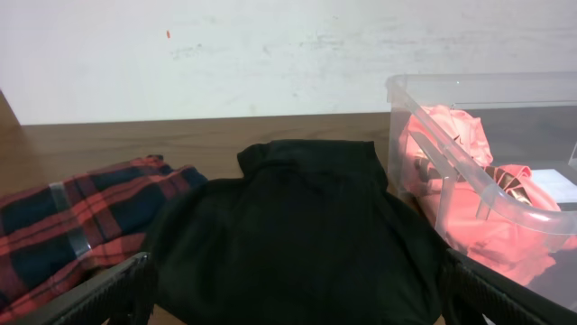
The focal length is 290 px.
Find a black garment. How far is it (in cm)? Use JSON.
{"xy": [288, 236], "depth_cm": 27.7}
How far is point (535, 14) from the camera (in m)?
0.534
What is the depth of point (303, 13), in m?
0.514
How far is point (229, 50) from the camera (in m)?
0.541
